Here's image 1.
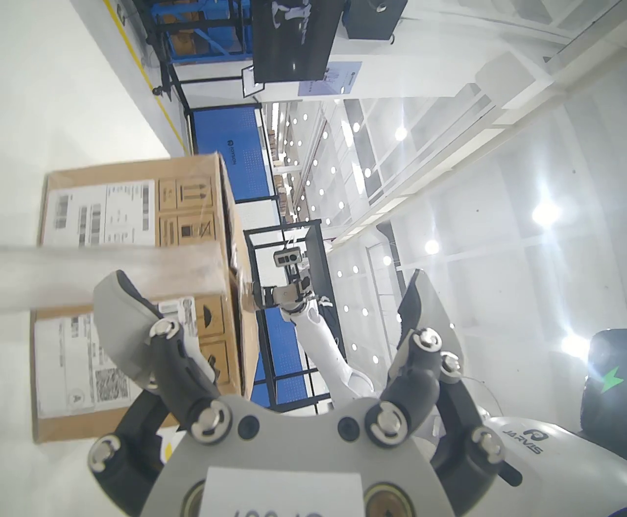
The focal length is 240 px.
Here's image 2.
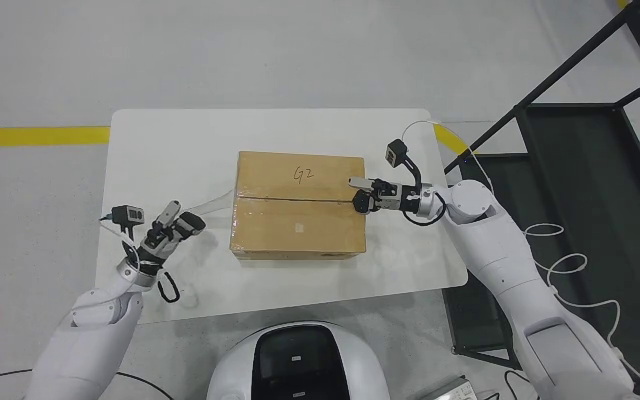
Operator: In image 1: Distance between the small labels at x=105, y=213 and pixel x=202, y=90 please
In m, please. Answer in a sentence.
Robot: Taking depth into account, the small labels at x=105, y=213 and pixel x=202, y=90 are 3.87 metres apart.
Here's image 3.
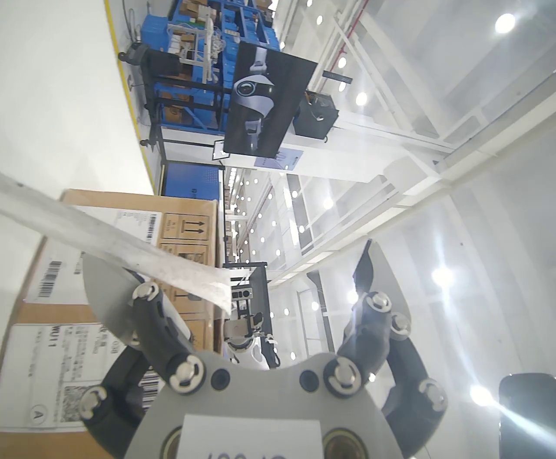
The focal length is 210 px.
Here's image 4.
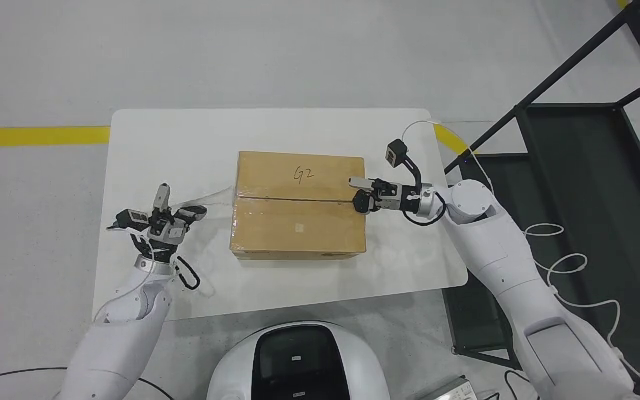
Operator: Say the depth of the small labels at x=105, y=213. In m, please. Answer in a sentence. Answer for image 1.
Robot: Seen from the camera, the small labels at x=105, y=213 lies at a depth of 0.20 metres.
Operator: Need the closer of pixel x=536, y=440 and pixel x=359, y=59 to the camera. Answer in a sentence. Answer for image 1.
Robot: Checking pixel x=536, y=440 against pixel x=359, y=59, the one with less depth is pixel x=536, y=440.
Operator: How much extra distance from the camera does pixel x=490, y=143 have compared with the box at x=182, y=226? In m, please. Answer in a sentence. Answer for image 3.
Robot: Relative to the camera, pixel x=490, y=143 is deeper than the box at x=182, y=226 by 2.74 metres.
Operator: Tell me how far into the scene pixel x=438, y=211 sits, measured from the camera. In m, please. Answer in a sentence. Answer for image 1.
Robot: Measured from the camera, pixel x=438, y=211 is 5.02 metres away.
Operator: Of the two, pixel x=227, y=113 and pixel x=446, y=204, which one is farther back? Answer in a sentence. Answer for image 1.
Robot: Of pixel x=227, y=113 and pixel x=446, y=204, the more distant from the viewpoint is pixel x=446, y=204.
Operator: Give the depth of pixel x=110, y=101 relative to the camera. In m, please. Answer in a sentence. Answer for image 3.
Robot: Pixel x=110, y=101 is at a depth of 1.63 metres.
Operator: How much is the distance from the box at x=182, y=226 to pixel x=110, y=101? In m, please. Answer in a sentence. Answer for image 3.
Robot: The real-world distance between the box at x=182, y=226 and pixel x=110, y=101 is approximately 2.13 metres.
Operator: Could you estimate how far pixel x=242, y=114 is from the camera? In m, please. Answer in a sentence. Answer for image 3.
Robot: In camera coordinates, pixel x=242, y=114 has a depth of 2.56 metres.
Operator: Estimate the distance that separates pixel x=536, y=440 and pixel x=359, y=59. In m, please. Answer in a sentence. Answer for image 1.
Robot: A straight line from pixel x=536, y=440 to pixel x=359, y=59 would be 3.99 metres long.
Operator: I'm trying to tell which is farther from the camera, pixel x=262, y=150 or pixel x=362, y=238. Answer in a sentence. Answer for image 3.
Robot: Measured from the camera, the farther of pixel x=262, y=150 and pixel x=362, y=238 is pixel x=362, y=238.
